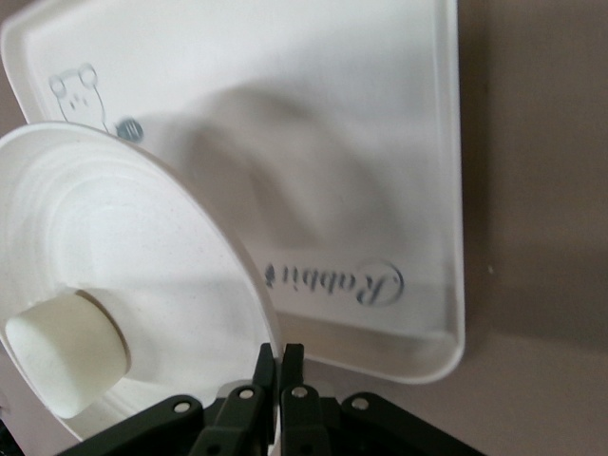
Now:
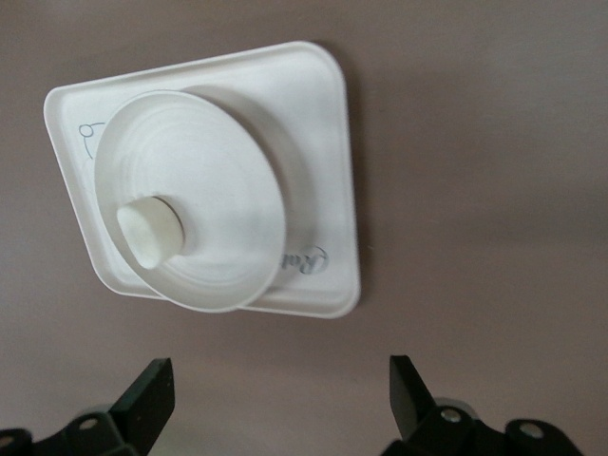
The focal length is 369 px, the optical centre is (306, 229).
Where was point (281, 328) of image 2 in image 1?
[328, 377]
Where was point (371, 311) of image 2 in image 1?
[483, 376]
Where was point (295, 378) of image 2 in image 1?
hidden
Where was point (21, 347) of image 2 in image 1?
hidden
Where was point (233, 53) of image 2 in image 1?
out of view
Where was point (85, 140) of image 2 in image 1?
[60, 103]
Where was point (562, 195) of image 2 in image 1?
out of view
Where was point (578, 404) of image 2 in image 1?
out of view
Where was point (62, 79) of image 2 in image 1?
[21, 15]
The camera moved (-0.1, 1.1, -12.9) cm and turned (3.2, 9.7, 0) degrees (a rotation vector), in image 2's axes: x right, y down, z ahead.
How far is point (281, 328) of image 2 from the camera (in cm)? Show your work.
Match in image 1: (328, 377)
Lens distortion: small
Without the rotation = (328, 377) rotated by (-3.2, -9.7, 0) degrees = (265, 402)
Parallax in y = 402 − 328 = 74 px
Pixels from centre = 402 − 229 = 173 px
Depth = (focal length × move down − pixels from centre × move ahead) ÷ parallax = (369 × 1.1 − 173 × (-12.9)) ÷ 74 = (405.9 − (-2231.7)) ÷ 74 = 2637.6 ÷ 74 = 35.6 cm
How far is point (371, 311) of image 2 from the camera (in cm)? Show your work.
Match in image 1: (483, 376)
Lens distortion: small
Without the rotation = (483, 376) rotated by (-3.2, -9.7, 0) degrees = (414, 390)
Parallax in y = 390 − 311 = 79 px
Pixels from centre = 390 − 229 = 161 px
Depth = (focal length × move down − pixels from centre × move ahead) ÷ parallax = (369 × 1.1 − 161 × (-12.9)) ÷ 79 = (405.9 − (-2076.9)) ÷ 79 = 2482.8 ÷ 79 = 31.4 cm
